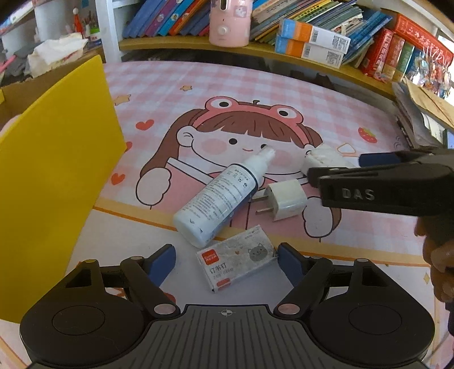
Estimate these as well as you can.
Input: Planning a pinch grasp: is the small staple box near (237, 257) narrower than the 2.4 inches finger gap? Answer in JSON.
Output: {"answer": true}
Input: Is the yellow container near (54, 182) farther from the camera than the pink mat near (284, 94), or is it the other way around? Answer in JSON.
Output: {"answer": "pink mat"}
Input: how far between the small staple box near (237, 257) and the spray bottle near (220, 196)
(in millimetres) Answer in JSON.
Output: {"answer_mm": 46}
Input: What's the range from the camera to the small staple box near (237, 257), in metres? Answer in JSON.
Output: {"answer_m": 0.147}
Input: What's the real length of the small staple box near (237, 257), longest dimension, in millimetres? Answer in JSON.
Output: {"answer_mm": 54}
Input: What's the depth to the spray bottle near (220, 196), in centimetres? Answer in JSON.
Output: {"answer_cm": 15.7}
